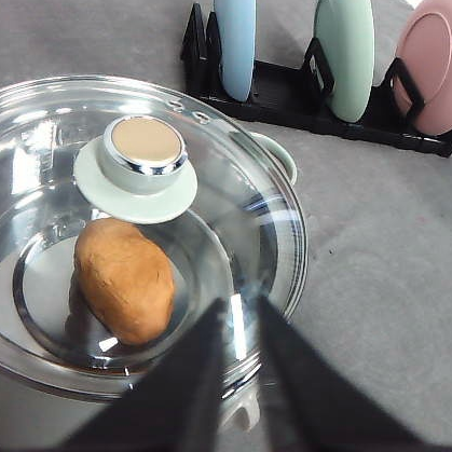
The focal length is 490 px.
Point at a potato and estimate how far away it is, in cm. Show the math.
Location: (124, 271)
Edge pixels: (80, 233), (168, 324)
Size in the image = sqrt((168 - 80)^2 + (324 - 233)^2) = 127 px
True size ≈ 8.7 cm
Distance from the camera = focal length * true size / size in the image = 490 * 8.7 / 127 = 33.6 cm
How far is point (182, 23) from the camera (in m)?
0.75
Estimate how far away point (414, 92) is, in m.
0.67
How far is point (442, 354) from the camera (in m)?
0.49
